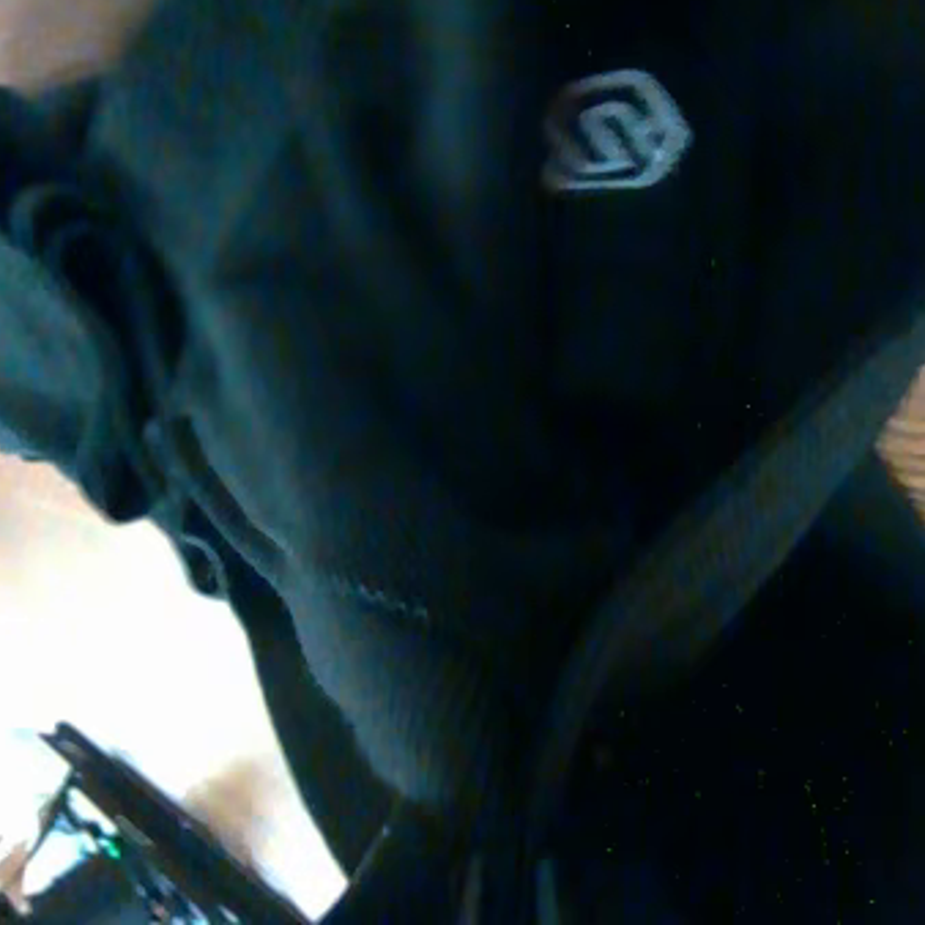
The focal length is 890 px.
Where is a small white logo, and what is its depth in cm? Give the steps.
Position in the image: (614, 121)
Edge pixels: (545, 129), (688, 129)
Apparent size = 688 − 545 = 143 px
Physical size ≈ 2.2 cm
Depth = focal length × physical size / apparent size = 890 × 2.2 / 143 = 13.7 cm
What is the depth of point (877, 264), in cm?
12.4
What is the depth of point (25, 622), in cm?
66.0
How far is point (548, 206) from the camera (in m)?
0.140
